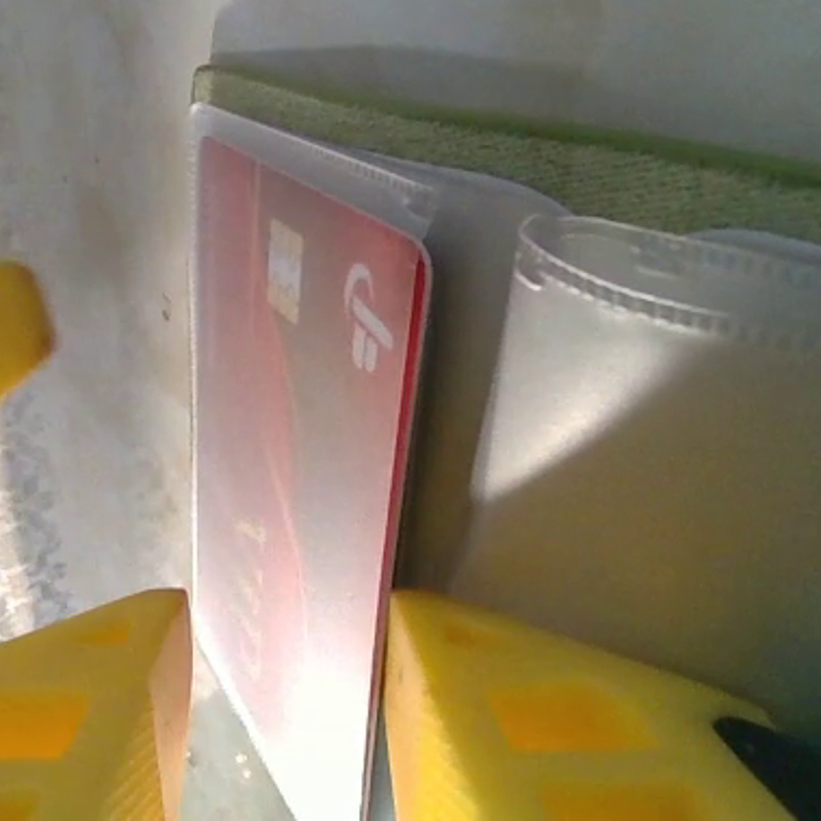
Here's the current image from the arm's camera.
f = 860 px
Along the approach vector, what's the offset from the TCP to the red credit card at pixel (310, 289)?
It's 0.024 m.

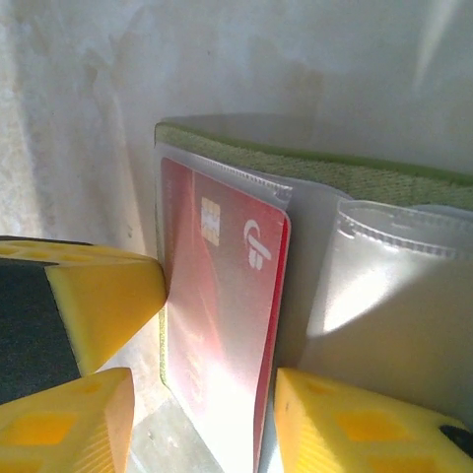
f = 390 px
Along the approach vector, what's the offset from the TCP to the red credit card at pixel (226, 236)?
It's 0.021 m.

